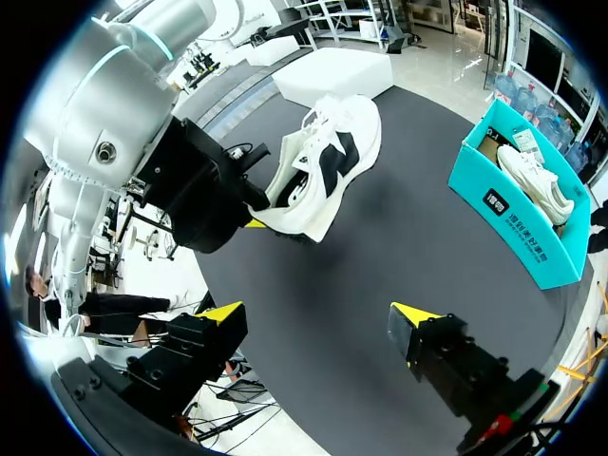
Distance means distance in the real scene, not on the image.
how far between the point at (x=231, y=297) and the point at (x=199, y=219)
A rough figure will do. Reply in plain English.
Around 0.45 metres, point to point.

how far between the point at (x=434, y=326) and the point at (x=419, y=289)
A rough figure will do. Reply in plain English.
Around 0.34 metres, point to point.

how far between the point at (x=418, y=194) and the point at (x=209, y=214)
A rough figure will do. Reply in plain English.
Around 0.45 metres, point to point.

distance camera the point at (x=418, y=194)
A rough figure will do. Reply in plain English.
Roughly 0.43 metres.

